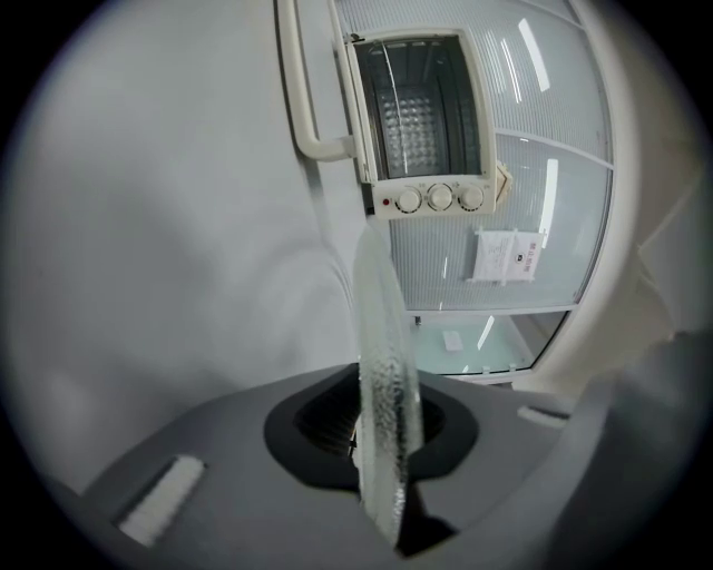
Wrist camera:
the spot at 421,295 camera range: 107.6 cm.
camera depth of the spot at 284,166: 10.5 cm.
the spot at 266,330 to the spot at 293,335 dist: 2.9 cm.
the spot at 260,349 vs the spot at 293,335 closest: The spot at 260,349.
spatial distance the spot at 296,257 to the spot at 284,166: 7.2 cm.
